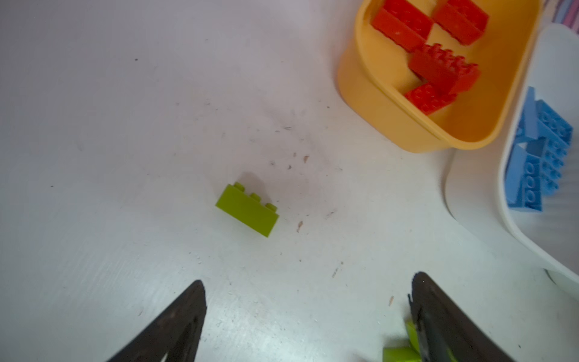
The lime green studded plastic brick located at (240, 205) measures 2 cm across.
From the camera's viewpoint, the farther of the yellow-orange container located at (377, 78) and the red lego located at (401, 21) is the red lego.
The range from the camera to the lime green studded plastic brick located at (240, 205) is 16 cm.
